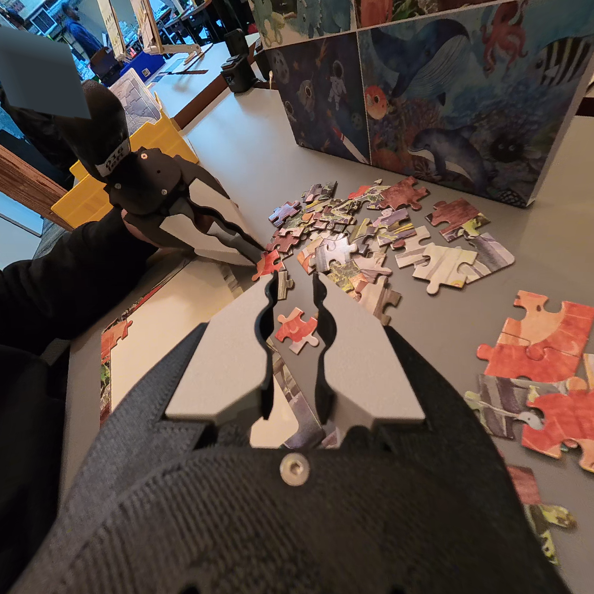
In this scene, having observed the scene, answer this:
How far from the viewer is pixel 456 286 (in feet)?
0.58

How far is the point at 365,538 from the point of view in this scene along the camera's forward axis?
4.1cm

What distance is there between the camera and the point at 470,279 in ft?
0.57

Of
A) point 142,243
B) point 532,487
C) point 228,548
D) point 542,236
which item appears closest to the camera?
point 228,548

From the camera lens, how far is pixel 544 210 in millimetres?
176

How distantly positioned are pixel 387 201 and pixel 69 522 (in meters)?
0.27

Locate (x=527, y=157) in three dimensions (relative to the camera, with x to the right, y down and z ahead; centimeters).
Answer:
(14.8, -8.9, 16.0)

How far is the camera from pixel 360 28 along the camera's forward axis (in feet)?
0.62

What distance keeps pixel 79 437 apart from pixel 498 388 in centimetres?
40.0

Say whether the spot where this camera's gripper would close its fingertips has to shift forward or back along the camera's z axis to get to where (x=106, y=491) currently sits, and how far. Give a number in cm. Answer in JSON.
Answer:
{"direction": "back", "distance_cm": 10.3}

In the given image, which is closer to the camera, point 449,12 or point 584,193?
point 449,12

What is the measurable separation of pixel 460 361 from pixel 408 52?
0.702 ft

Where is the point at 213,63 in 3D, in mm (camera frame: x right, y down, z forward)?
(-269, -755, 807)

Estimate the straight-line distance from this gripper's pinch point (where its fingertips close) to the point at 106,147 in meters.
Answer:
0.19

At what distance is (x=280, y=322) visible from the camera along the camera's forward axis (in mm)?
231

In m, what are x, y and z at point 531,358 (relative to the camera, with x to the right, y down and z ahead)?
(0.132, 0.035, 0.141)

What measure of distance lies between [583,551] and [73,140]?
36.4 cm

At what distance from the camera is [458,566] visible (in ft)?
0.13

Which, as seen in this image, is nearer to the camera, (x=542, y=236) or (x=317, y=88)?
(x=542, y=236)

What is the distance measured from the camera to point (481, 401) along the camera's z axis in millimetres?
141

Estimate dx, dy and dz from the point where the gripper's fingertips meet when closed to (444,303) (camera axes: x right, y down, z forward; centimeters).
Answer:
(10.4, 1.9, 2.3)

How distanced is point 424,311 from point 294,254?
0.463 ft

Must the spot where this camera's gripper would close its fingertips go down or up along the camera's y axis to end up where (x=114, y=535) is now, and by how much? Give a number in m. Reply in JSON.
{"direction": "down", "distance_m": 0.054}

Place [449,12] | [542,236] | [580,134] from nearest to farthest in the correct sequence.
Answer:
[449,12] < [542,236] < [580,134]

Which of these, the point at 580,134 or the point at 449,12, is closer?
the point at 449,12

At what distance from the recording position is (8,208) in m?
4.01

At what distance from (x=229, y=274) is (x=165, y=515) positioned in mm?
271
